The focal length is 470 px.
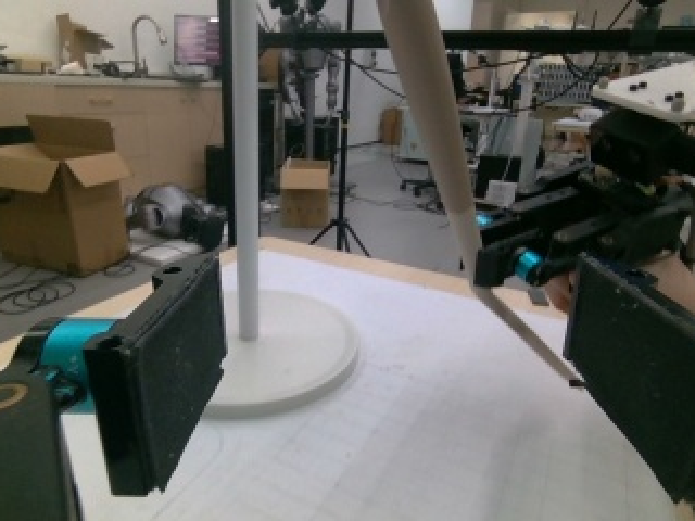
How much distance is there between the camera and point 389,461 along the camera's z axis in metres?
0.32

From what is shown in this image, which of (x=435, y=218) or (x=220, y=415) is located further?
(x=435, y=218)

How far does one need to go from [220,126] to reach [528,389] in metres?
3.36

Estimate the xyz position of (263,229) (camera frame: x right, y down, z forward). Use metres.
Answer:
(-0.491, -0.184, 2.779)

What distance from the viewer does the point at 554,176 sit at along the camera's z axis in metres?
0.29

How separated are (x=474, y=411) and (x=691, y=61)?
0.27 metres

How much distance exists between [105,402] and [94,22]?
12.050ft

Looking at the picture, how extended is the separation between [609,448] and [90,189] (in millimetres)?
2180

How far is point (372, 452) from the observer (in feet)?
1.08

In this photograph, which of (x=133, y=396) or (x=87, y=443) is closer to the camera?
(x=133, y=396)

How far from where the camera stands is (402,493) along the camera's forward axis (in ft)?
0.97

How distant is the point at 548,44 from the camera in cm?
98.7

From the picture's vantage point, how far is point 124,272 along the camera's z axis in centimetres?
215.6

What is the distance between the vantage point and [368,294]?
57.1 centimetres

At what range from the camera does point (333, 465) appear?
12.41 inches

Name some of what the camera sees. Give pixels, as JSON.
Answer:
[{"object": "utensil", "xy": [426, 98]}]

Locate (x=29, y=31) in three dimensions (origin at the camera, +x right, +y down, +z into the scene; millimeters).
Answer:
(-1829, -1317, 2697)

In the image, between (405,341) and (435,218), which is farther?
(435,218)
